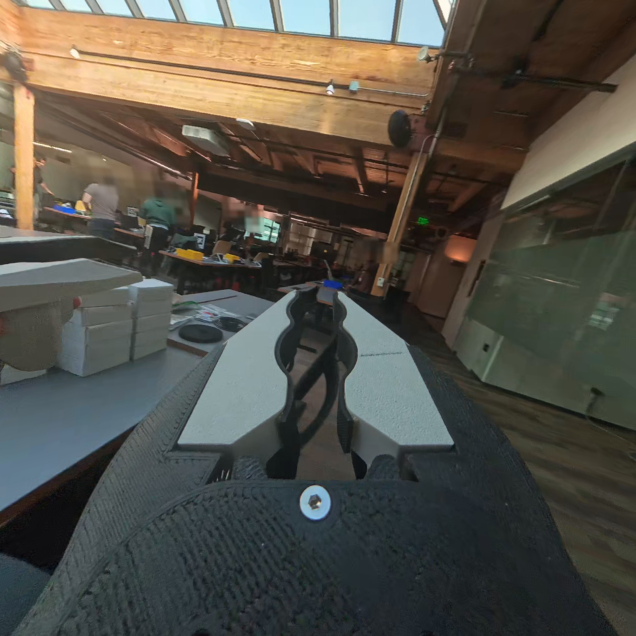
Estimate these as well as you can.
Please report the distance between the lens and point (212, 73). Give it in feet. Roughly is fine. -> Looks like 13 feet.
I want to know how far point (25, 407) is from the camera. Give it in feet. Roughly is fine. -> I'd estimate 2 feet.
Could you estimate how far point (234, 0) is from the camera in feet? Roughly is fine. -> It's 12 feet away.
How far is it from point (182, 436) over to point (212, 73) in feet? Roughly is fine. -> It's about 19 feet.
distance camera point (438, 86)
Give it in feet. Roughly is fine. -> It's about 9 feet away.
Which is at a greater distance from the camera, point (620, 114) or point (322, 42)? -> That's point (322, 42).
